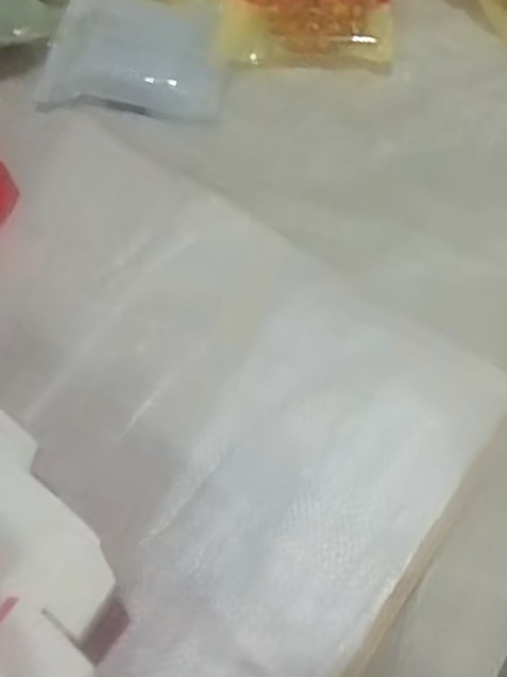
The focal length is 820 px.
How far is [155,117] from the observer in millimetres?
581

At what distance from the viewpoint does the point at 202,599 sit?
44.0 cm

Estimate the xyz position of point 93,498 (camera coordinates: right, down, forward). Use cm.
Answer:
(-8.5, 8.3, 46.8)

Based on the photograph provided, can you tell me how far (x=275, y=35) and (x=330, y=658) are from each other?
41.0cm

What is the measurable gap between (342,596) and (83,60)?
0.404 metres

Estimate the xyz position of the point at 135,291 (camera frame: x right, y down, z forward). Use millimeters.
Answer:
(-73, -31, 519)

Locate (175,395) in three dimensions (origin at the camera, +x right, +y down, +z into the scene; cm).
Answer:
(-4.4, 3.1, 49.3)

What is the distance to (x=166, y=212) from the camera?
54.1 cm

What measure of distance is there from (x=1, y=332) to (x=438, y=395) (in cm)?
26.3

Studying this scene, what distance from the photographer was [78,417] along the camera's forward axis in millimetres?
488

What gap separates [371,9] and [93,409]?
1.146 feet

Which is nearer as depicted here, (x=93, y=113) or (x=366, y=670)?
(x=366, y=670)

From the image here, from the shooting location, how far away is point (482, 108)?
547 millimetres

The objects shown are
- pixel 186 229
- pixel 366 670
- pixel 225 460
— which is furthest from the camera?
pixel 186 229

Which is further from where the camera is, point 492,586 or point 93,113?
point 93,113

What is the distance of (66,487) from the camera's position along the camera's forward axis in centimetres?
47.0

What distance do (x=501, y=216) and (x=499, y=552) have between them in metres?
0.203

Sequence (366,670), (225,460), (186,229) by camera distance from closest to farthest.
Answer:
1. (366,670)
2. (225,460)
3. (186,229)

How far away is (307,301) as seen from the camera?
50.6 centimetres

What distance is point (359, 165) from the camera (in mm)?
539

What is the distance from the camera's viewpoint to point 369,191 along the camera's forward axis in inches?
20.80

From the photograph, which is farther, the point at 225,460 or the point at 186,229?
the point at 186,229
